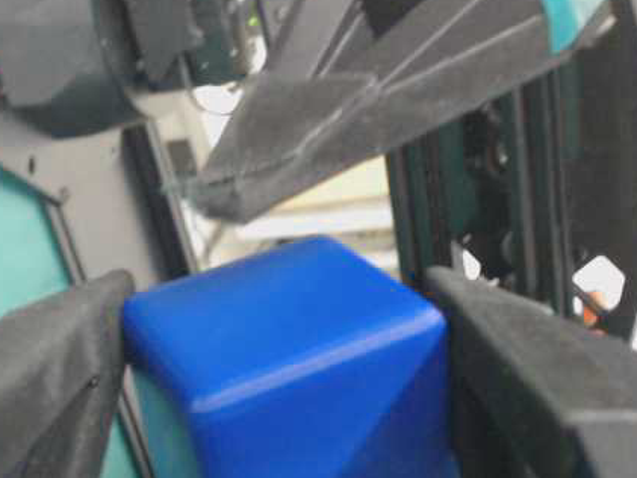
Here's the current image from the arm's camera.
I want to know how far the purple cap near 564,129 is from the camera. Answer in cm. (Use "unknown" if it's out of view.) unknown
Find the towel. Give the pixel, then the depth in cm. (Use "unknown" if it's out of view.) unknown
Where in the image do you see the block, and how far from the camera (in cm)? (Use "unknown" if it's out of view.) 294,410, 11.8cm
